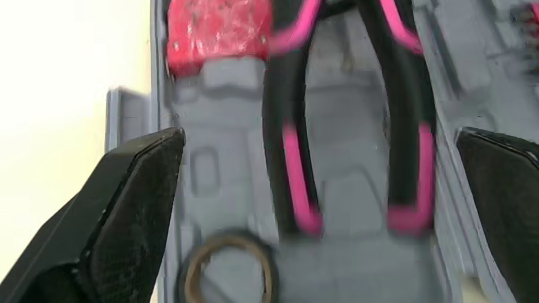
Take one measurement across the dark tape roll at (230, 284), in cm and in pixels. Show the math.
Actual span ≈ 4.4 cm
Edge pixels: (179, 284), (278, 284)
Apparent span = 278 − 179 = 99 px
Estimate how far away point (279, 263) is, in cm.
17.1
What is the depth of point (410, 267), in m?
0.166
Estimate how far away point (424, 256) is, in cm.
16.7
